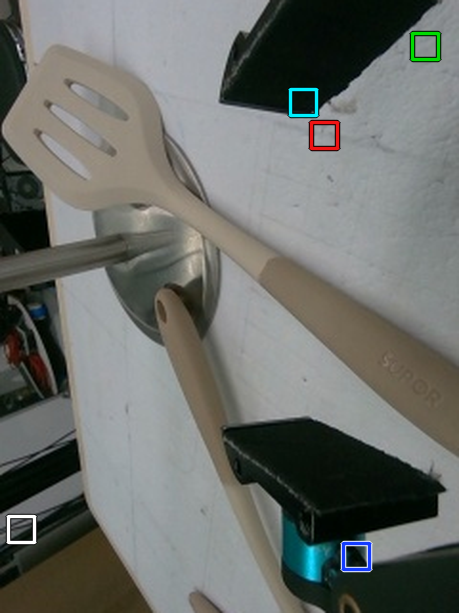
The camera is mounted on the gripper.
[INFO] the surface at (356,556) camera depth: 7 centimetres
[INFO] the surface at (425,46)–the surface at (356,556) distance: 14 centimetres
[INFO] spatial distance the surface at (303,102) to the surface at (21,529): 155 centimetres
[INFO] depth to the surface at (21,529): 128 centimetres
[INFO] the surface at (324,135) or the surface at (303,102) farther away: the surface at (324,135)
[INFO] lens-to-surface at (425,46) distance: 12 centimetres
